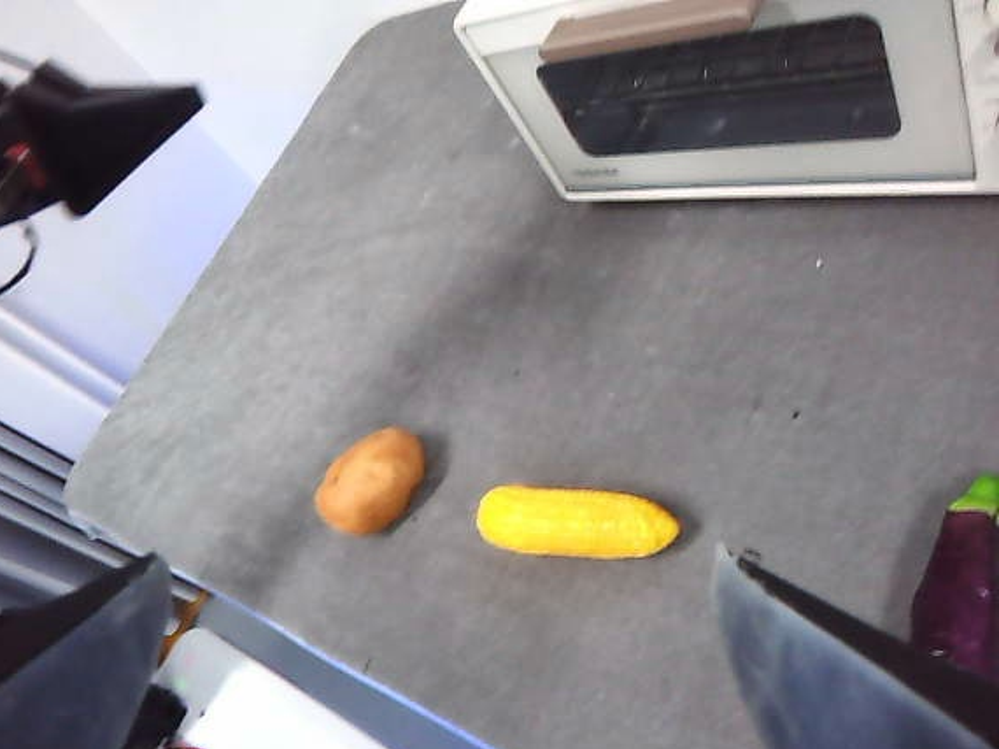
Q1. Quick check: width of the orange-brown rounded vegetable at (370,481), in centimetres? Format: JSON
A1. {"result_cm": 6.2}

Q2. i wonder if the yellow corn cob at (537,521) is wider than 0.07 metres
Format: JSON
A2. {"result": false}

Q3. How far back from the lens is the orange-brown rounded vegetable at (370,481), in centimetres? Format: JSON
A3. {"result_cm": 57.5}

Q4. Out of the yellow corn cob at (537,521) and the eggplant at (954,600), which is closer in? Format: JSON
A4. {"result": "eggplant"}

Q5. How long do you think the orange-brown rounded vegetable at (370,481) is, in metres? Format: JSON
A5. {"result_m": 0.091}

